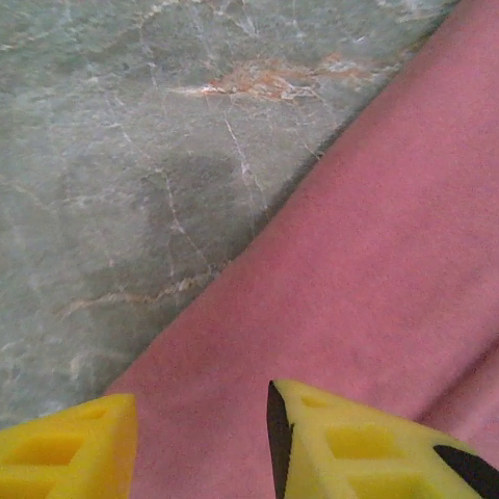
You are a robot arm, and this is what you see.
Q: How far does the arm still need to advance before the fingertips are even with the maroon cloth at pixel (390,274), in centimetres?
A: 3.6 centimetres
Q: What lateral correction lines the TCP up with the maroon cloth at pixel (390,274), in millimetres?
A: Right 55 millimetres
